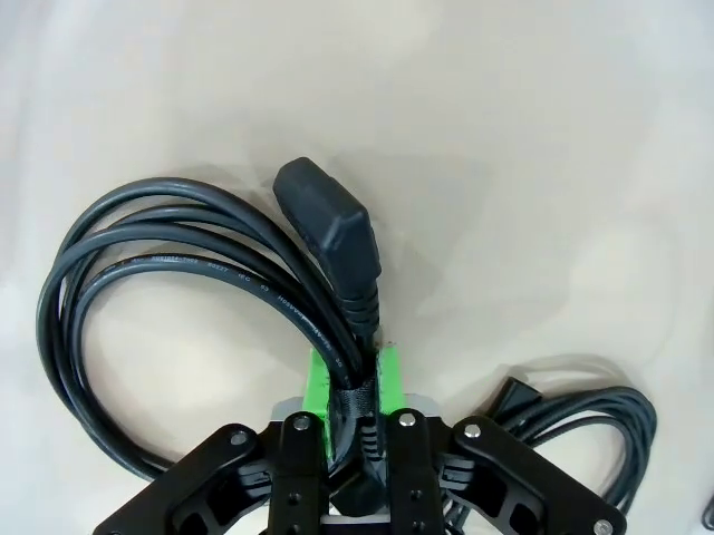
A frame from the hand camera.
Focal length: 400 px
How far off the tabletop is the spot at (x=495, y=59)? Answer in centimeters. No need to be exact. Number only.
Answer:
0
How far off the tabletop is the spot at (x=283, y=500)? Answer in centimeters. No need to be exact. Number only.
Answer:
8
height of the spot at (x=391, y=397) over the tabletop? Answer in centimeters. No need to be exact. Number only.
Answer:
4
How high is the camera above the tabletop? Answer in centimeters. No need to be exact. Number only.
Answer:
14
